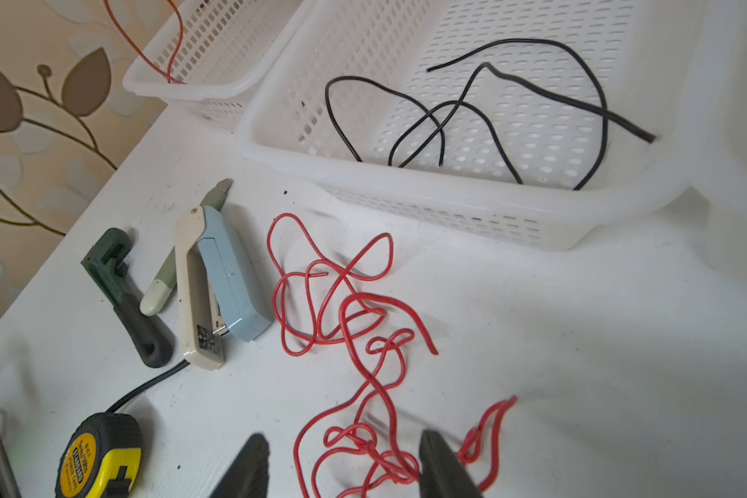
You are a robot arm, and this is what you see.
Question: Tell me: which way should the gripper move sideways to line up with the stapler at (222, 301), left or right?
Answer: Left.

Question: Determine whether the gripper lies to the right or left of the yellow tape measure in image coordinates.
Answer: Right.

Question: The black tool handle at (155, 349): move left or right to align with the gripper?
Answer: Right.

